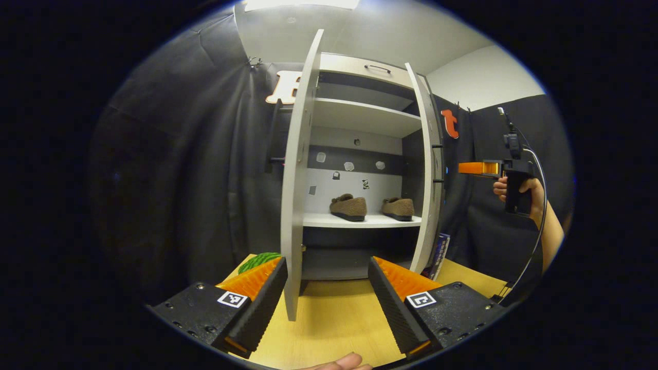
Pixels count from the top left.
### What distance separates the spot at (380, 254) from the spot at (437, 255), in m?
About 0.269 m.

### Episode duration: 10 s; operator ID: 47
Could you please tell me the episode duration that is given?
10 s

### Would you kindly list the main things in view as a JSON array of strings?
["cabinet with open doors", "pair of brown shoes", "gripper jaws with orange inner surfaces", "hand holding a black and orange device", "red letter t", "black curtains", "light wooden surface", "green striped object"]

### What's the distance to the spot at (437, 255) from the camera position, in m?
The depth is 0.443 m.

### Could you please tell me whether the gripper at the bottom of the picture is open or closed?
It is open.

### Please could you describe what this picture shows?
A fisheye view from a gripper with orange-lined jaws faces an open cabinet with a pair of brown shoes on its shelf, while a hand on the right holds another device in front of black curtains.

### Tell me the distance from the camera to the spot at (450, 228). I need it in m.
I'd say 0.646 m.

